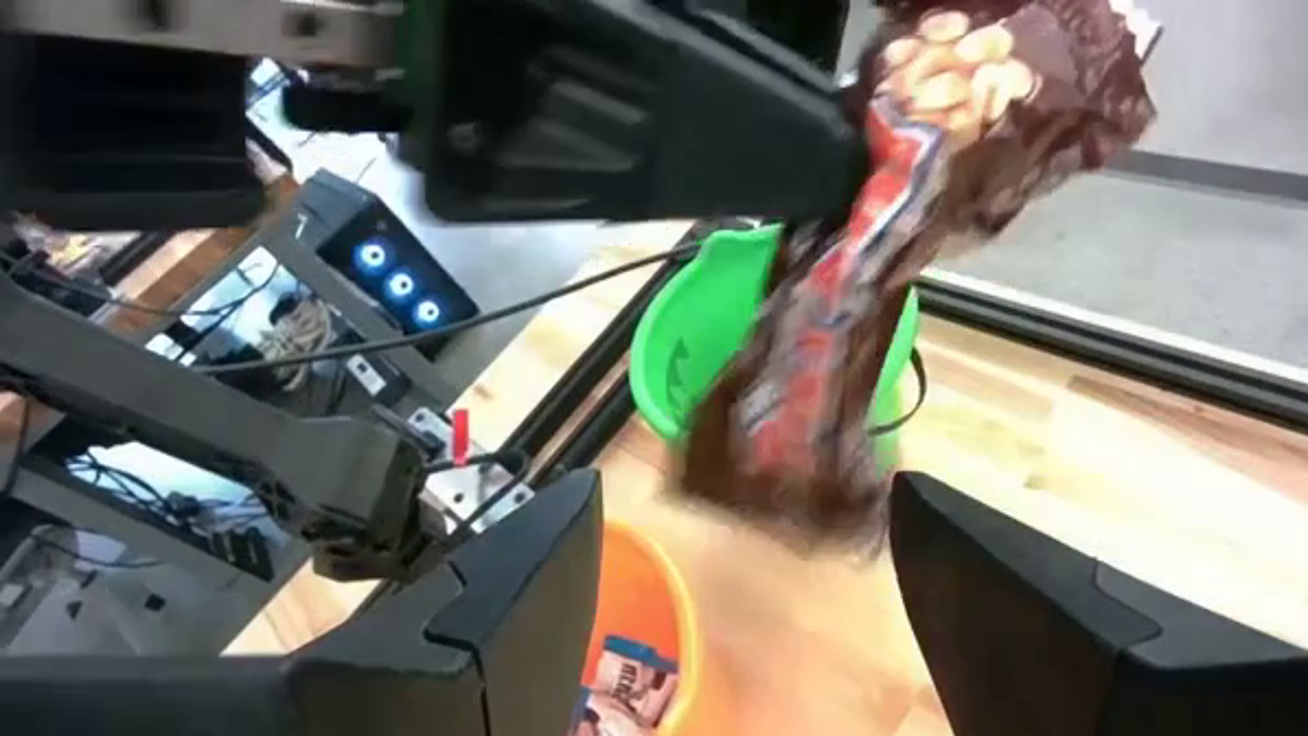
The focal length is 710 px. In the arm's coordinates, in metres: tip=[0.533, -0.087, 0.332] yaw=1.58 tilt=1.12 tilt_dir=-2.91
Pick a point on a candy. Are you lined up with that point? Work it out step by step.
Candy: at (877, 288)
Going straight down, the gripper lands at: (780, 529)
Error right in the picture: about 0.025 m
Error up in the picture: about 0.018 m
Picture right, in the arm's axes = (cos(yaw), sin(yaw)) = (cos(1.58), sin(1.58)) = (-0.009, 1.000)
Picture up, in the arm's axes = (-sin(yaw), cos(yaw)) = (-1.000, -0.009)
Move = error right * picture right + error up * picture up = 0.025 * (-0.009, 1.000) + 0.018 * (-1.000, -0.009) = (-0.018, 0.025) m
New position = tip + move = (0.533, -0.087) + (-0.018, 0.025) = (0.515, -0.062) m
Distance to move = sqrt((-0.018)^2 + 0.025^2) = 0.031 m
Lined up (within 0.02 m)? 0.031 >= 0.02, so no
